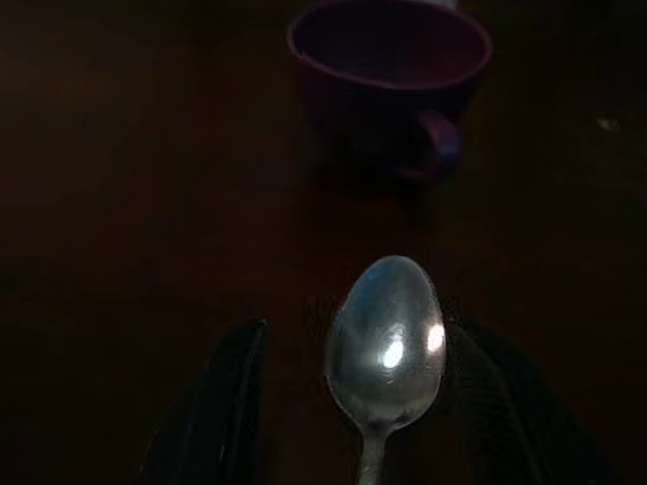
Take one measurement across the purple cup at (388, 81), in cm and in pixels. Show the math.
True size: about 8.4 cm
Opposite edges: (291, 51), (465, 105)
Size in pixels = sqrt((465 - 291)^2 + (105 - 51)^2) = 182 px
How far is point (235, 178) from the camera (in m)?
0.272
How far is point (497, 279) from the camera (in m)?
0.225
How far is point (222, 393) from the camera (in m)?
0.079
